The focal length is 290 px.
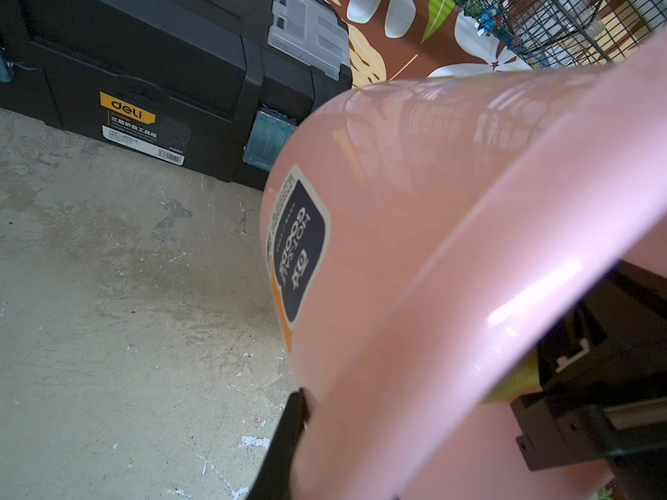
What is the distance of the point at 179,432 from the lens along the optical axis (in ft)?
0.884

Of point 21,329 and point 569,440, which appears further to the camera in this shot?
point 21,329

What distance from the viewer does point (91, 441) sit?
23.8 cm

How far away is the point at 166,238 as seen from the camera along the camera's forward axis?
33.1cm

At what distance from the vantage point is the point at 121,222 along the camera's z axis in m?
0.314

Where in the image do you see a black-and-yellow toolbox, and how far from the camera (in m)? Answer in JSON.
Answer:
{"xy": [137, 74], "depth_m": 0.262}

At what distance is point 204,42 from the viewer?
244 mm

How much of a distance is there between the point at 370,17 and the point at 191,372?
1.717ft

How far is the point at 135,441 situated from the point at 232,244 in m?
0.210

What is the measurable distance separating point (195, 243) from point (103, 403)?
6.71 inches

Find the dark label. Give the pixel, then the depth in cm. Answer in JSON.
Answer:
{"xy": [299, 252], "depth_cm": 9.6}

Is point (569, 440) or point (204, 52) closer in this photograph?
point (569, 440)

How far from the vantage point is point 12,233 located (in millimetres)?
262

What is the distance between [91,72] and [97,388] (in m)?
0.268

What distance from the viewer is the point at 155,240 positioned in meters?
0.324

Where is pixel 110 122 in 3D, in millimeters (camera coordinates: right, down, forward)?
(-245, -132, 306)

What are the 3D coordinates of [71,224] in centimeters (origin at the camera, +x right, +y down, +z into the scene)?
(-27.3, -2.5, 28.9)

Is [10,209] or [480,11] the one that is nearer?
[10,209]

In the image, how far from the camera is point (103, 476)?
0.767 feet
